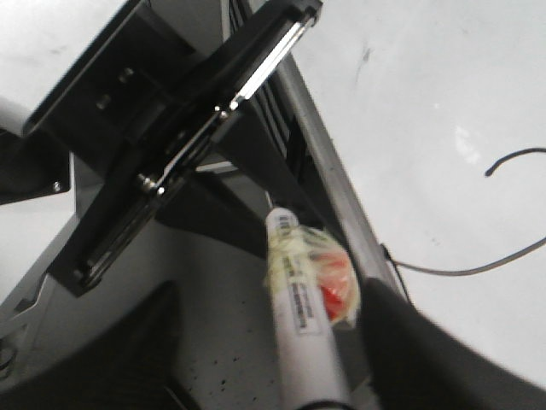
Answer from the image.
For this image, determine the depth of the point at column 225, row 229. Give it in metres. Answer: 0.18 metres.
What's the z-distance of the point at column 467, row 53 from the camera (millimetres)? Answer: 274 millimetres.
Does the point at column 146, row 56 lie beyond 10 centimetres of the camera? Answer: Yes.
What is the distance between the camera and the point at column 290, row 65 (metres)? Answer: 0.40 metres.
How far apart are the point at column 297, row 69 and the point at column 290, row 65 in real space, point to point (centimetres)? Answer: 1 centimetre.
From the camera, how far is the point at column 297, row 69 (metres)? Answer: 0.39 metres.
